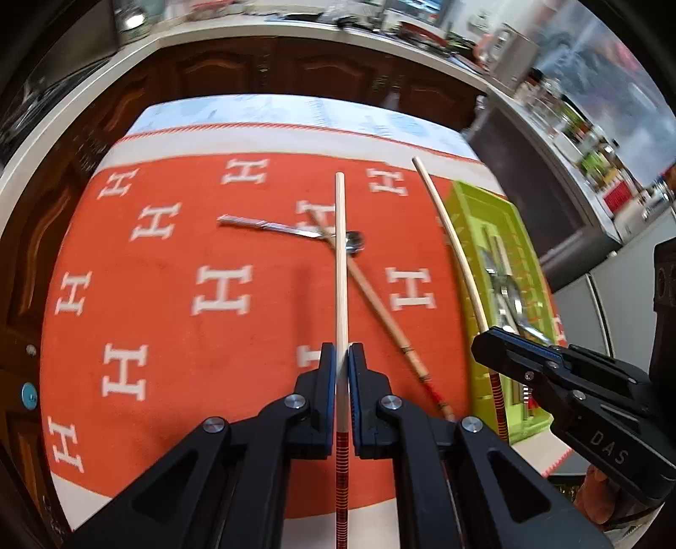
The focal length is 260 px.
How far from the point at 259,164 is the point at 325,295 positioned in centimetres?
18.1

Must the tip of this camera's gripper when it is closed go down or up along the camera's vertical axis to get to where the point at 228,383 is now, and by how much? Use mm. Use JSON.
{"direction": "down", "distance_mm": 38}

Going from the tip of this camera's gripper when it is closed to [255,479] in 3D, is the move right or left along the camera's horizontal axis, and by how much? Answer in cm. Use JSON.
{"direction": "left", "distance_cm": 1.9}

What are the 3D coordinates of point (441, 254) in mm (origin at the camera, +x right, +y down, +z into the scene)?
(120, -37, 280)

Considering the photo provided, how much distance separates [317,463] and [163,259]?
0.719 feet

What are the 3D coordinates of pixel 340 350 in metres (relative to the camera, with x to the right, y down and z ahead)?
(0.002, 0.031, 0.125)

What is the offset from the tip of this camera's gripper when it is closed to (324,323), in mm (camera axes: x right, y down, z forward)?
(-10, -5, 83)

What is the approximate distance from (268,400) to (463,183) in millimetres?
322

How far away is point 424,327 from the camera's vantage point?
23.5 cm

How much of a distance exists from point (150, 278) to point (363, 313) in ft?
0.646

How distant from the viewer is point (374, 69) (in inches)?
23.18

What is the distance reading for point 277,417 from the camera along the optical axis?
73 millimetres

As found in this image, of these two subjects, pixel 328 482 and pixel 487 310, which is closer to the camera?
pixel 328 482

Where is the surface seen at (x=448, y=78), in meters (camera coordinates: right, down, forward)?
(0.379, -0.705, 0.605)

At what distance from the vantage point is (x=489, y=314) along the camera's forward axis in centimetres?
20.7

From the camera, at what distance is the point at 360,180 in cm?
30.0

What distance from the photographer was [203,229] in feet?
0.734

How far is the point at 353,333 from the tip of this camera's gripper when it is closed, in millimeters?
87

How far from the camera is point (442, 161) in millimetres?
378

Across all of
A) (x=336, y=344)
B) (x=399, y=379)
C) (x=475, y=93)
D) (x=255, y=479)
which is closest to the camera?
(x=255, y=479)

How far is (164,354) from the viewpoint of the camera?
169mm

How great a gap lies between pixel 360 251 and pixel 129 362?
9.36 inches

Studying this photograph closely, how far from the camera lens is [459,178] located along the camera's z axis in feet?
1.210

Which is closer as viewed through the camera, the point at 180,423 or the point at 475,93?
the point at 180,423

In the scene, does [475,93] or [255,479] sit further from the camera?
[475,93]

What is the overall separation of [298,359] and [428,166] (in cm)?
34.1

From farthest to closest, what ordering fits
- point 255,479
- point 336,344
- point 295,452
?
1. point 336,344
2. point 295,452
3. point 255,479
